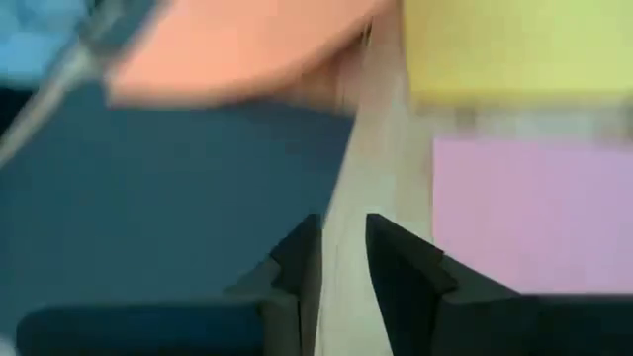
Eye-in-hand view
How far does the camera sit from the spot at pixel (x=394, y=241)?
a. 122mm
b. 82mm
b
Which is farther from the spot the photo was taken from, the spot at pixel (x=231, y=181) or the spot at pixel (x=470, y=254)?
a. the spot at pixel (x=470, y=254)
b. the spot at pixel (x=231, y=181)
b
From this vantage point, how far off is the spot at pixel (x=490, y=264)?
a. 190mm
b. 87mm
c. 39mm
a
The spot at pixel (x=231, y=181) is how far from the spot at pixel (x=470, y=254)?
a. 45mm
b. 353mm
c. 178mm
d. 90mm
c
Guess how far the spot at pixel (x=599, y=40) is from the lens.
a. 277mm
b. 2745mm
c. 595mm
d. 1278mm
a
